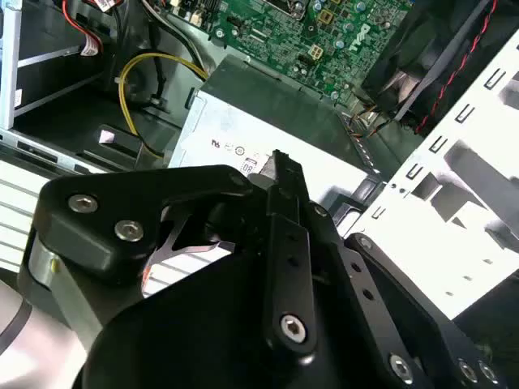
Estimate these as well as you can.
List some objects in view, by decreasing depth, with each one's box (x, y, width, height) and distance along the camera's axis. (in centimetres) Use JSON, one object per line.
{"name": "green motherboard", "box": [189, 0, 225, 105], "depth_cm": 30.9}
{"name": "yellow cable", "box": [118, 53, 90, 105], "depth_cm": 27.8}

